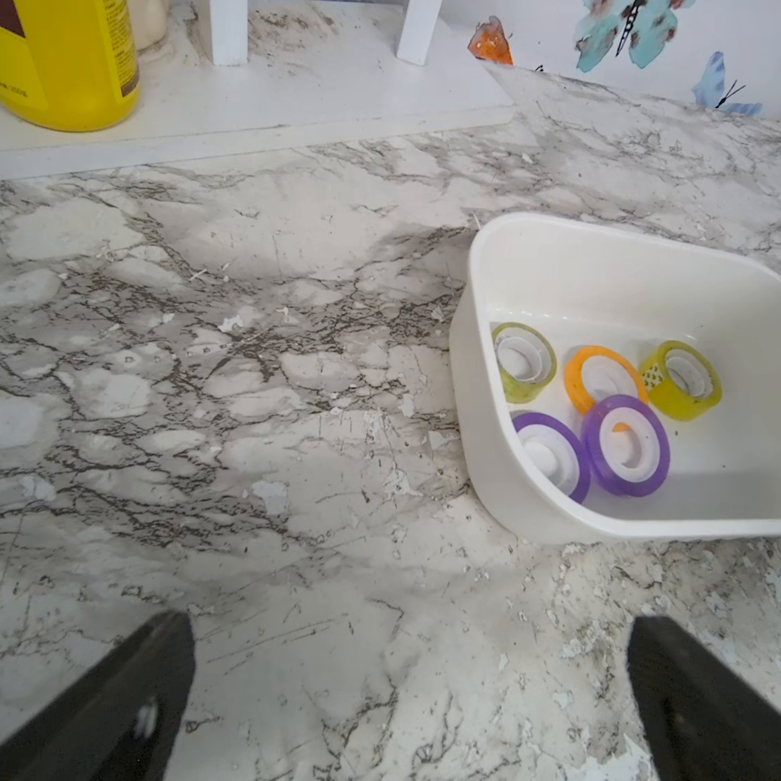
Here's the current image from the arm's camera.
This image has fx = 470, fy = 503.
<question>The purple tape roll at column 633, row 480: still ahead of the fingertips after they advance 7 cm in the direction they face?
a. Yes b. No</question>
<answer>a</answer>
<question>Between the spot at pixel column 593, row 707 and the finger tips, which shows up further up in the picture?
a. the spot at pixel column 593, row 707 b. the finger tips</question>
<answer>b</answer>
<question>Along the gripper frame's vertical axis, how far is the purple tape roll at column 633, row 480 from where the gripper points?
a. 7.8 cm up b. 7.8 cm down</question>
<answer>b</answer>
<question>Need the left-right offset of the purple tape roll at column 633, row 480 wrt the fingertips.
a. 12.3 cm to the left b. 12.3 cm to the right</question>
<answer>b</answer>
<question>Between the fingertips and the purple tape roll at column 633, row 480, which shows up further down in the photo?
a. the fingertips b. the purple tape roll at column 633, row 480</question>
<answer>a</answer>
